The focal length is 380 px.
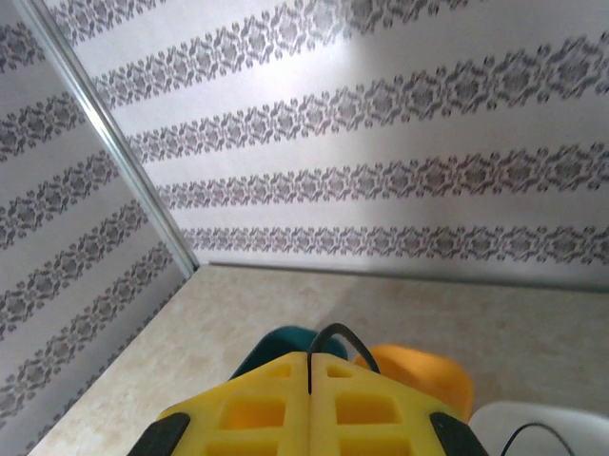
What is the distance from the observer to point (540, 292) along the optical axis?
23.71 inches

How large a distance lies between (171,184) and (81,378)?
478 mm

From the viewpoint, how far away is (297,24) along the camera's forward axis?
21.67 inches

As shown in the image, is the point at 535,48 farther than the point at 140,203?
No

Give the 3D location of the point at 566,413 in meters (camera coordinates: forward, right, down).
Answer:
(0.395, 0.279, 0.194)

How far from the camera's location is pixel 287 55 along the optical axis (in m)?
0.586

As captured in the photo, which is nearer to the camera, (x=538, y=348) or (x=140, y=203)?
(x=538, y=348)

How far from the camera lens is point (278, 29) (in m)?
0.568

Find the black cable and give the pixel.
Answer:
(335,328)

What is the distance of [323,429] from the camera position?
2.37 inches

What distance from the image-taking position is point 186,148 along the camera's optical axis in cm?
80.8

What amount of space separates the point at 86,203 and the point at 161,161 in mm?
188

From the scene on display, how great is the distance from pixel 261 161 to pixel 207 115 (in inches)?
5.36

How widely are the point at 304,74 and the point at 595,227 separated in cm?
49.2

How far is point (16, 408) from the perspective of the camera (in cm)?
71.6

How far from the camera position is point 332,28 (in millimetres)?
533

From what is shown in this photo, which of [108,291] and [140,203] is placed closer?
[108,291]

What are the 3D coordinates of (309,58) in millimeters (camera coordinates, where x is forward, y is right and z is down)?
(575, 8, -268)
